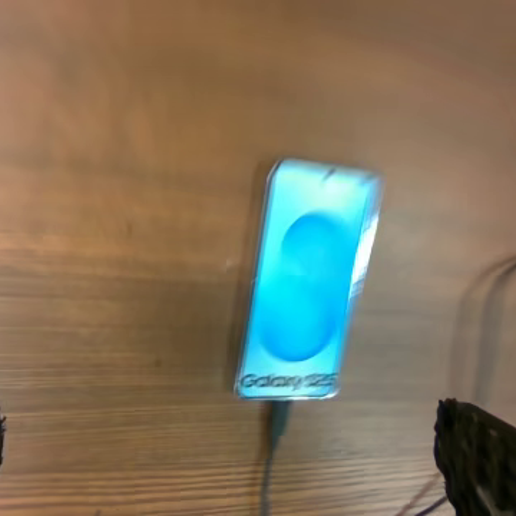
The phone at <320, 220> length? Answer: 5.9 in
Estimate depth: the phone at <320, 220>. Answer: 11.0 in
